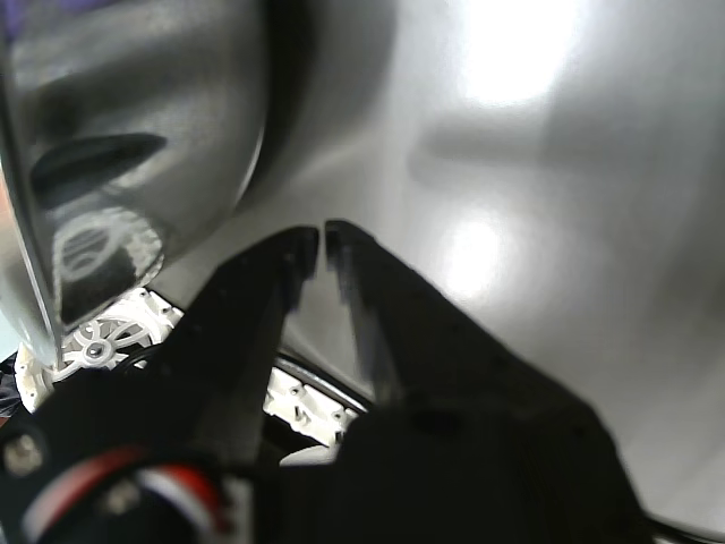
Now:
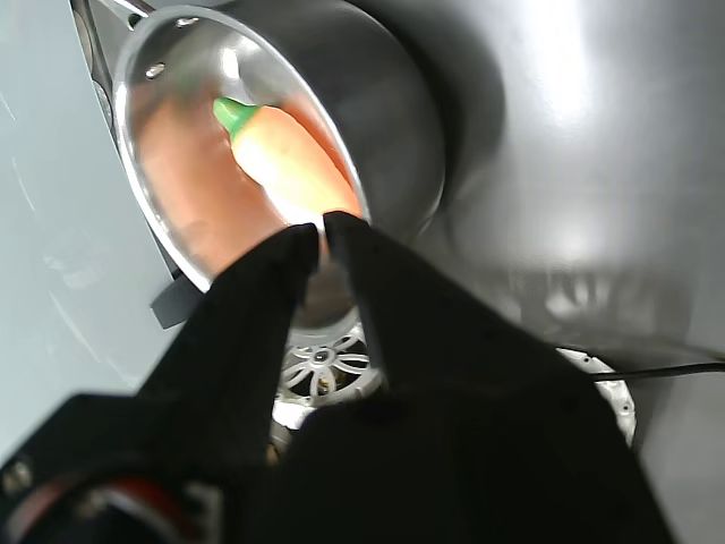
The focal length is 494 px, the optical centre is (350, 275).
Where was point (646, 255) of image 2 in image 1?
[574, 361]
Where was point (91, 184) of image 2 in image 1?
out of view
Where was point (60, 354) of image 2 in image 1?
out of view
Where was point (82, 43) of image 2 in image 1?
out of view
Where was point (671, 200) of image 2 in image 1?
[652, 293]
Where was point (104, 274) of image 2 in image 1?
out of view
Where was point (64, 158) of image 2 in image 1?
out of view
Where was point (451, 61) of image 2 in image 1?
out of view
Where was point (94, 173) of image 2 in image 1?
out of view
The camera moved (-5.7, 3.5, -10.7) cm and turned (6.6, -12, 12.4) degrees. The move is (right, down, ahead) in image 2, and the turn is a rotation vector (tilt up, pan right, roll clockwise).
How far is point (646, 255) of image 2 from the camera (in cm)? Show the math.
Same point in image 1: (574, 361)
Lens distortion: too large to triangulate
Depth by eye ≈ 22.9 cm
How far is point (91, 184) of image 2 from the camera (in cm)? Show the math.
Same point in image 1: out of view, so can't triangulate
Depth by eye ≈ 51.1 cm
